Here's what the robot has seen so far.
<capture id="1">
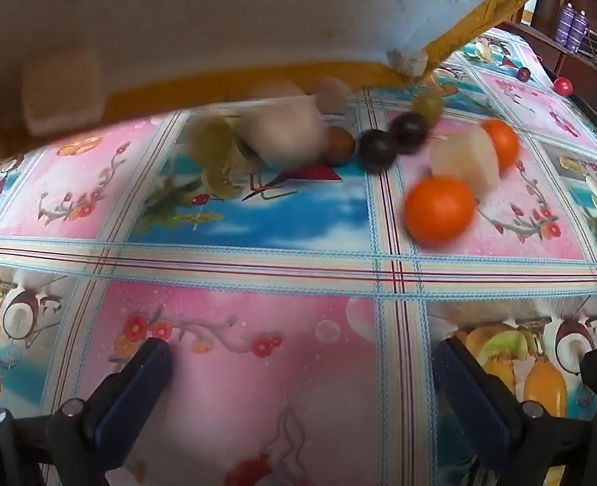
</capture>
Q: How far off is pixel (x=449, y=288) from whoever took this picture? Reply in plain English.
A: The depth is 5.0 inches.
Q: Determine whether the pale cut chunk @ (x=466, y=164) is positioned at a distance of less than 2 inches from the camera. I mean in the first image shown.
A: no
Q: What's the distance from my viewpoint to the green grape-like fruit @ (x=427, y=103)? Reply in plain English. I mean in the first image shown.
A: 7.3 inches or so.
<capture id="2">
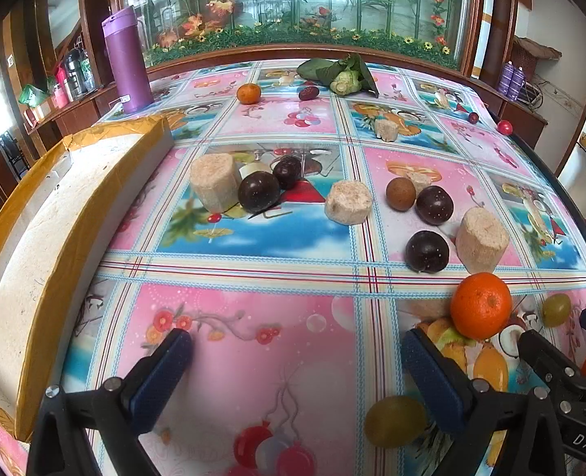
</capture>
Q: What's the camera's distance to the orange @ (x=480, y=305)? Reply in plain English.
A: 3.6 inches from the camera.
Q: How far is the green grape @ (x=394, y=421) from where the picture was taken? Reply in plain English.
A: Around 3.0 inches.
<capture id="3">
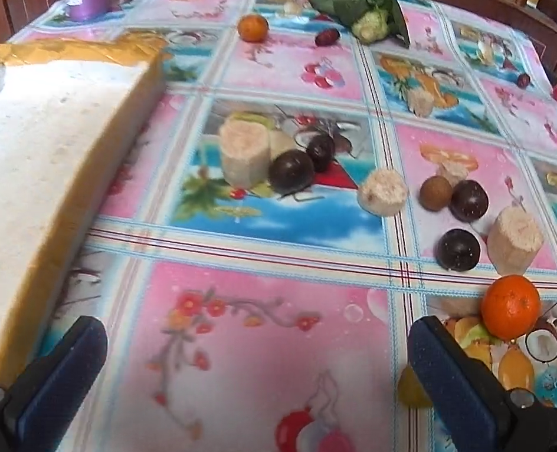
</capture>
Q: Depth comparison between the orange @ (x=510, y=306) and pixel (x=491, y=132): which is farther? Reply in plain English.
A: Farther: pixel (x=491, y=132)
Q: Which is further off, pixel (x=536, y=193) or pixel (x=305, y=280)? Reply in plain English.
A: Pixel (x=536, y=193) is the farther one.
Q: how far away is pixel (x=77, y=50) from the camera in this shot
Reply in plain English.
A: Roughly 9.7 inches.
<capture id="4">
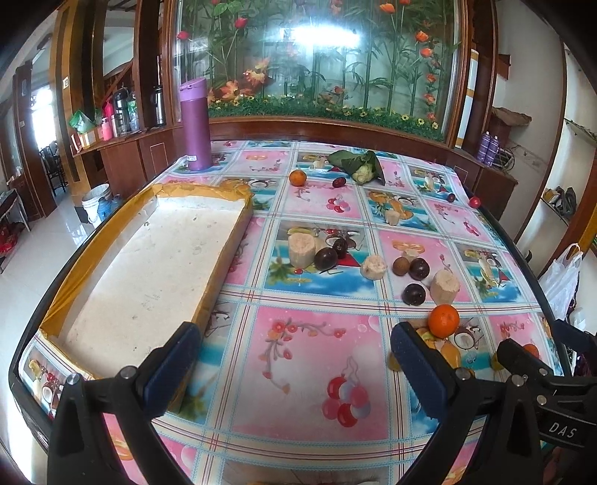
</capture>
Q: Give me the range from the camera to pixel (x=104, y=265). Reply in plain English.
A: Estimated at 9.1 inches.
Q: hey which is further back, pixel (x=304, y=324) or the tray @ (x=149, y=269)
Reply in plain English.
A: I'd go with the tray @ (x=149, y=269).
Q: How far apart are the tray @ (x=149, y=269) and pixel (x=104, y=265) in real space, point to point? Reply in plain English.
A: I'd say 3.1 inches.
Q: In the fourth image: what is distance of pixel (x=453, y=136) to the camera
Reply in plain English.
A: It's roughly 40.5 inches from the lens.
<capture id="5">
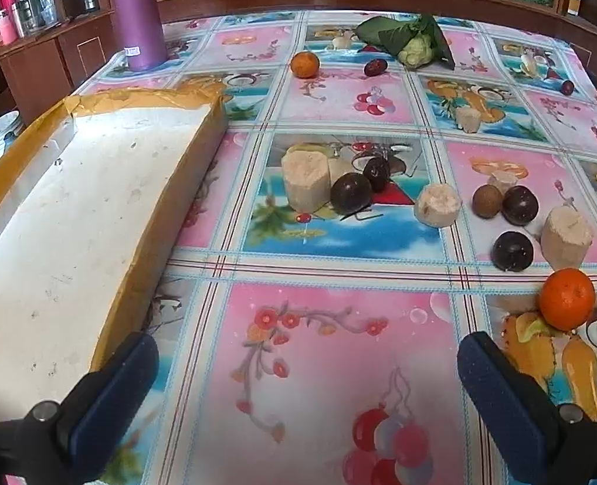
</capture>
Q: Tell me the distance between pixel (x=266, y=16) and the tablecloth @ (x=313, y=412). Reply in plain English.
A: 22.2 inches
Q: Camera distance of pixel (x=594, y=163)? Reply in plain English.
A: The depth is 10.2 inches.
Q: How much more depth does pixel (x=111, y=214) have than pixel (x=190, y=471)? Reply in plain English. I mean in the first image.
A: I'd say 2.9 inches.
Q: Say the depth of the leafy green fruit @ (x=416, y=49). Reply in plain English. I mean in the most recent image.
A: Roughly 14.2 inches from the viewpoint.
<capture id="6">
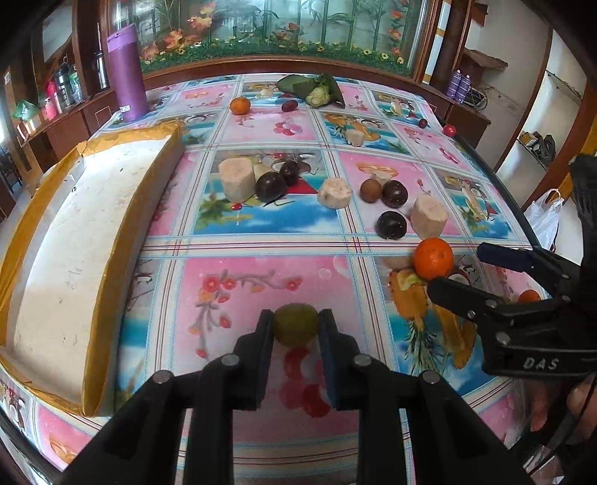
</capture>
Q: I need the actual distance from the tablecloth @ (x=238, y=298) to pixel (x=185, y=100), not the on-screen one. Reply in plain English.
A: 18.0 inches
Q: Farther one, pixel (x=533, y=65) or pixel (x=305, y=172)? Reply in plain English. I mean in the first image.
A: I'd go with pixel (x=533, y=65).
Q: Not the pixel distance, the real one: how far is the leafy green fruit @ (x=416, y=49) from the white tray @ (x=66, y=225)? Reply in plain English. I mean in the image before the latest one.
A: About 15.8 inches.
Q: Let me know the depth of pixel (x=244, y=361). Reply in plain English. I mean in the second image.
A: Roughly 4.0 inches from the viewpoint.
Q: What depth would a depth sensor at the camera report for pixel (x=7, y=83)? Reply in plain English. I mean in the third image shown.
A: Pixel (x=7, y=83) sits about 10.0 inches away.
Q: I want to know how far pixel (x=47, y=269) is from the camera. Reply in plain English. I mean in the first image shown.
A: Roughly 5.2 inches from the viewpoint.
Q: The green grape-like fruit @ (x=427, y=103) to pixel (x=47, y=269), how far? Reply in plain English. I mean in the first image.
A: About 10.1 inches apart.
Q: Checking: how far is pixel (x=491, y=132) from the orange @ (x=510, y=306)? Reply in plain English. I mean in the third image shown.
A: Around 8.1 inches, point to point.
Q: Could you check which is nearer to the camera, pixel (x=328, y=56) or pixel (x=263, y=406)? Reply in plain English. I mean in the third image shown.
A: Pixel (x=263, y=406), I think.
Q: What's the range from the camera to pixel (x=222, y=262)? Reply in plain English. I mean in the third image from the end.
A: Maybe 8.8 inches.
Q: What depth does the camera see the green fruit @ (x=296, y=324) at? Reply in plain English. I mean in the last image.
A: 4.5 inches from the camera.
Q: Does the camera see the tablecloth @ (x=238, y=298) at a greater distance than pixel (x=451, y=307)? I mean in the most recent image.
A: yes
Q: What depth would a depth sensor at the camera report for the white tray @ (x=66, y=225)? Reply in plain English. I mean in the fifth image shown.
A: 9.4 inches or so.
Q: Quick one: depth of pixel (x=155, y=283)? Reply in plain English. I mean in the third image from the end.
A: The camera is 9.1 inches from pixel (x=155, y=283).
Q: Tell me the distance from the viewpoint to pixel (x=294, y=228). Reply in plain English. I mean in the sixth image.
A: It's 7.2 inches away.
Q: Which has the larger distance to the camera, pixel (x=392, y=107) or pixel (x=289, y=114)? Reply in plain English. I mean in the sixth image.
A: pixel (x=392, y=107)
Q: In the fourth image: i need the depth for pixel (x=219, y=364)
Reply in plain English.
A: 6.8 inches from the camera.
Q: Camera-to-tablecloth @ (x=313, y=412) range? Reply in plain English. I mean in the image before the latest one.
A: It's 5.9 inches away.
